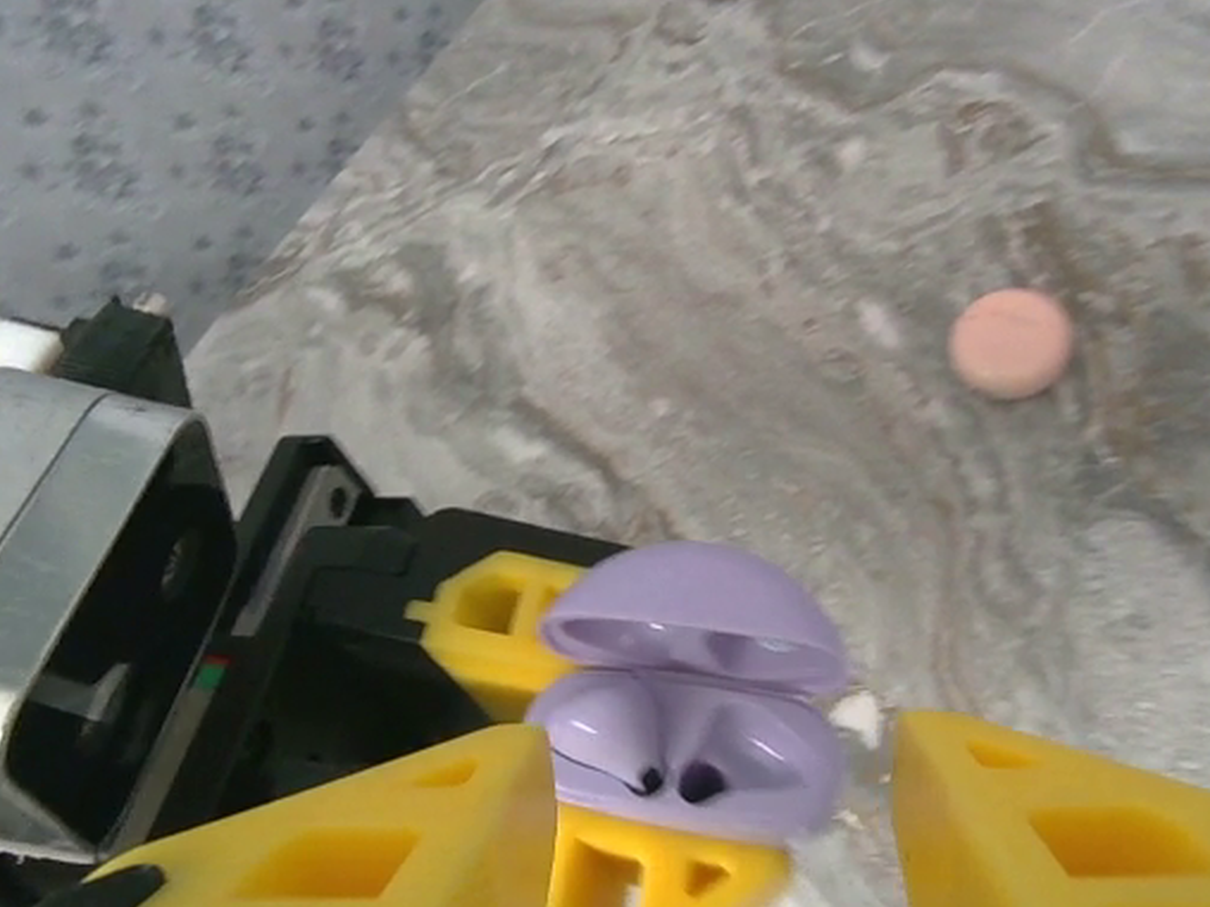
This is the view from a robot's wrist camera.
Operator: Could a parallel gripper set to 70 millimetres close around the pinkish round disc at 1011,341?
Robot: yes
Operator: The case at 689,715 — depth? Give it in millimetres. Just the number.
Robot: 137
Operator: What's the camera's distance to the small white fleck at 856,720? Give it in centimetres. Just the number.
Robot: 35.9
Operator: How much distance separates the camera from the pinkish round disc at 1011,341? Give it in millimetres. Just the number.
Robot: 387
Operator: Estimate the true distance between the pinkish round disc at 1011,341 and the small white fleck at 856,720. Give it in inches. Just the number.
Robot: 6.5
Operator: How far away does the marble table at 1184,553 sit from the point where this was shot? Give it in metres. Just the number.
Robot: 0.343
